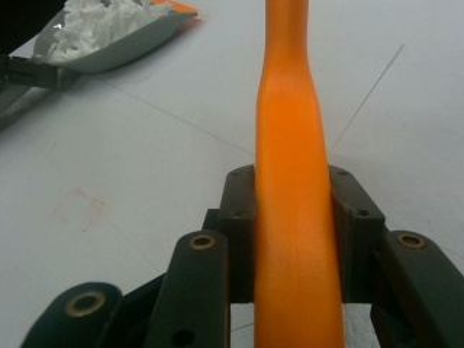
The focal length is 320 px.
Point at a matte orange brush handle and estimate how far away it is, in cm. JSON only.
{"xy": [296, 296], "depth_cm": 7.4}
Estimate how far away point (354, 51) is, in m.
0.236
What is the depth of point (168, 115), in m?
0.261
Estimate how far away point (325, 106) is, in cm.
21.4
